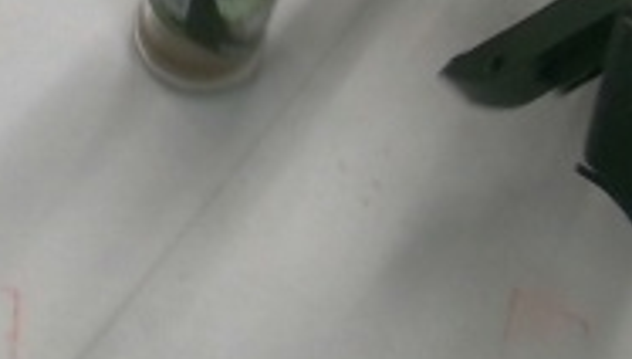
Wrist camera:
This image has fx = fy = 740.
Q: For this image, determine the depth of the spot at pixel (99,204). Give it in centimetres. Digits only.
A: 20.0
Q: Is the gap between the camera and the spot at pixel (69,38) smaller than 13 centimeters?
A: no
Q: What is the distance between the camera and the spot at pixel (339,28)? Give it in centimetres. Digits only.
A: 24.7
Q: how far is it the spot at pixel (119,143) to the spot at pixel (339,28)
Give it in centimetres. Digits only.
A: 8.6
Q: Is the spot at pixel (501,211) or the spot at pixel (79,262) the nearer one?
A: spot at pixel (79,262)
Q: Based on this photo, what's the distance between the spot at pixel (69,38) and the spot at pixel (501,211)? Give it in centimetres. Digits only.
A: 14.4
